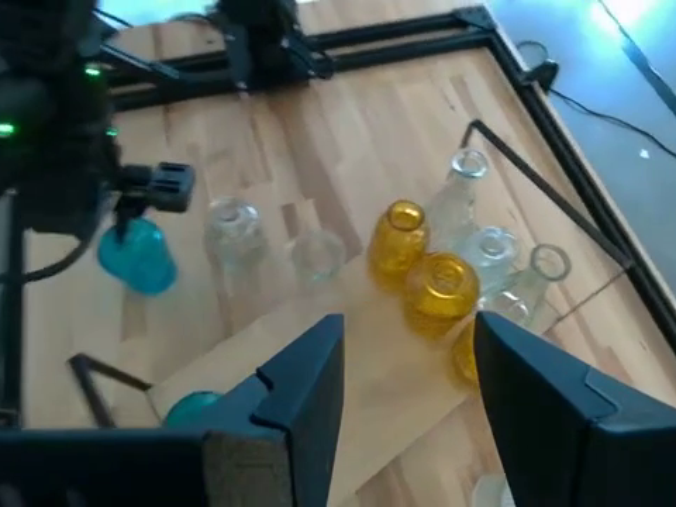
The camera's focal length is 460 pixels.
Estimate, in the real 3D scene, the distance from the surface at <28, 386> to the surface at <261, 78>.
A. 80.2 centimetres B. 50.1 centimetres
B
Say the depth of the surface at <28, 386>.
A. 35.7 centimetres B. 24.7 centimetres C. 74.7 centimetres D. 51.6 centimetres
D
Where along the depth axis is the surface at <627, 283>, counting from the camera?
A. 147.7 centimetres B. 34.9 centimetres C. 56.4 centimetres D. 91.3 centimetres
C
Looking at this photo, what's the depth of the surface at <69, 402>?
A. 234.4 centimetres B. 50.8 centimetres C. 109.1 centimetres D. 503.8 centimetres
B
